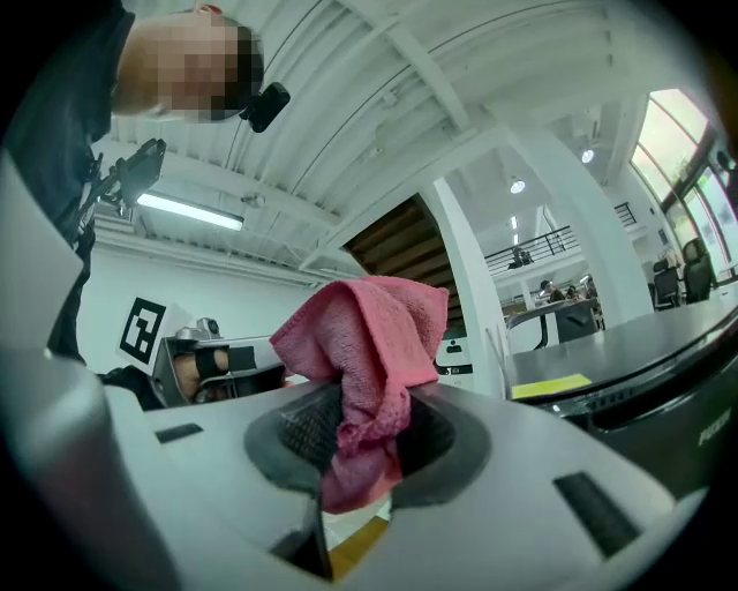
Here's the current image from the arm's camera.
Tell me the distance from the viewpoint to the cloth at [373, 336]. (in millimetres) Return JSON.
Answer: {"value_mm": 89}
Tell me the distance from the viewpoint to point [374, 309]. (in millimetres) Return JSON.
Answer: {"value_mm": 94}
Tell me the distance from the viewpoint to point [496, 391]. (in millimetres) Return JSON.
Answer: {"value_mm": 1026}
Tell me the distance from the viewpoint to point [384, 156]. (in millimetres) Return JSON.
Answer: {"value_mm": 1420}
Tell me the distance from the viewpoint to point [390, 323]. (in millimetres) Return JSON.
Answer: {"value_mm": 96}
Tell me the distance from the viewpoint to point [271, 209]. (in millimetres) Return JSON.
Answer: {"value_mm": 1845}
